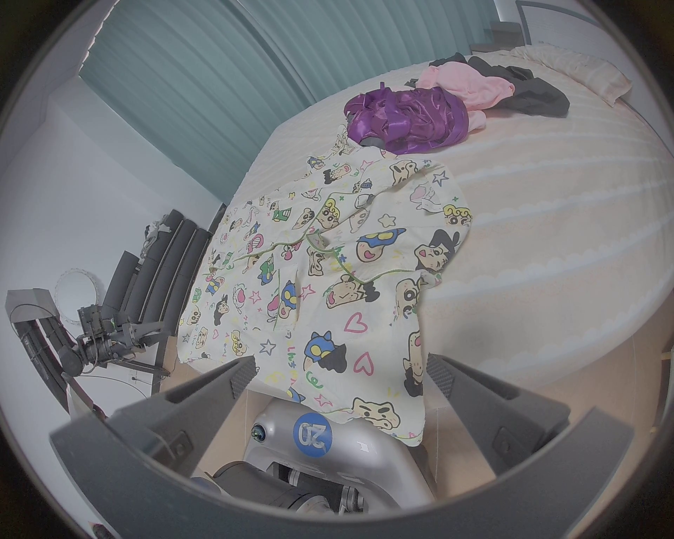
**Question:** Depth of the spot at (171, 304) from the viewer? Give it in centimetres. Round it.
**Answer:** 134 centimetres or so.

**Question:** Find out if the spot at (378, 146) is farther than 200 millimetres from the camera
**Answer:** yep

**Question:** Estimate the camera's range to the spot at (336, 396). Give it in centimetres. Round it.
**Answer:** Estimated at 17 centimetres.

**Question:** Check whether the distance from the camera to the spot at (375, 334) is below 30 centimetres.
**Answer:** yep

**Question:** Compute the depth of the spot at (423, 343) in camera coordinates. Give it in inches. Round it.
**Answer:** About 6 inches.

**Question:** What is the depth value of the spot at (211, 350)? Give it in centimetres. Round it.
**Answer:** I'd say 28 centimetres.

